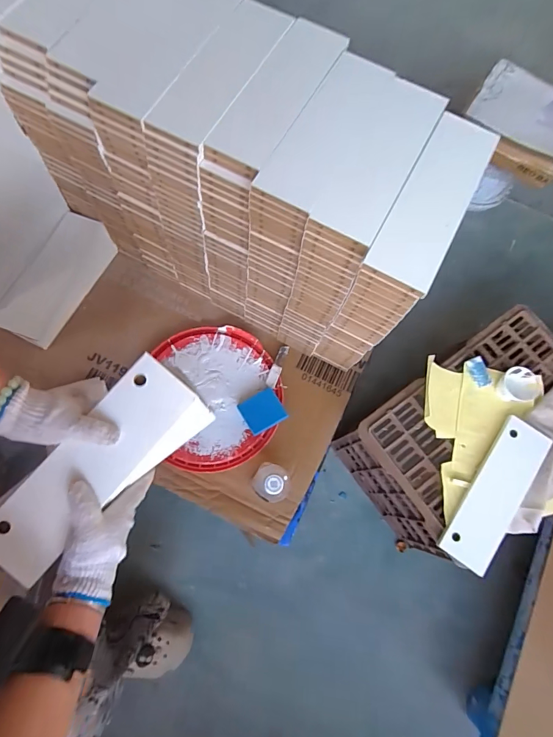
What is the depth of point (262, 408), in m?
0.757
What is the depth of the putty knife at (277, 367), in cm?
82.0
